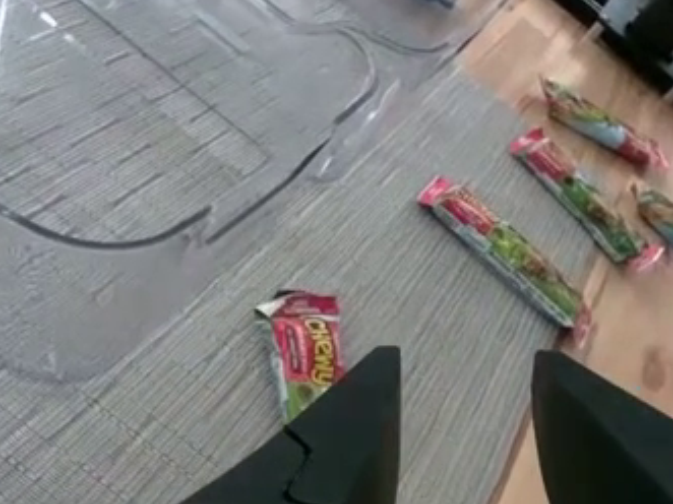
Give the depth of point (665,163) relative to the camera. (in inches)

22.3 inches

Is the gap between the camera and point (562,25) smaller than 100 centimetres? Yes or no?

yes

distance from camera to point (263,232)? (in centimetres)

34.3 centimetres

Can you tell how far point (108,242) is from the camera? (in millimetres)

306 millimetres

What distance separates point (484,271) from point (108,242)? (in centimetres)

21.0 centimetres

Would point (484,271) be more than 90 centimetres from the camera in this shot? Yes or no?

no

